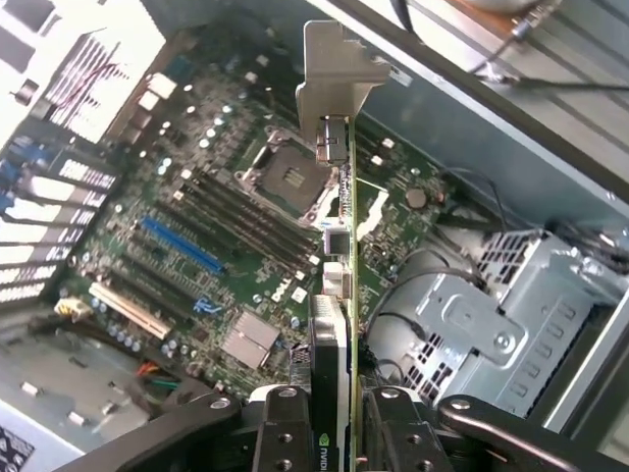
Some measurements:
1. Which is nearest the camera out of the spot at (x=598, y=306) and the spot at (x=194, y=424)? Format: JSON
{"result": "spot at (x=194, y=424)"}
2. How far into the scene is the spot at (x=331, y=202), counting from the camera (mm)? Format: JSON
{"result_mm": 396}
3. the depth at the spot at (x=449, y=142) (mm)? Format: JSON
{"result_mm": 344}
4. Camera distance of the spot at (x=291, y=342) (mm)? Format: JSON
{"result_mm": 401}
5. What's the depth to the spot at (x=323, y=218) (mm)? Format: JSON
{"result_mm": 394}
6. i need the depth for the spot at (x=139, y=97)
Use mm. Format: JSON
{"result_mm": 371}
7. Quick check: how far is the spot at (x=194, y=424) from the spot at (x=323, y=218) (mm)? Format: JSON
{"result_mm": 313}
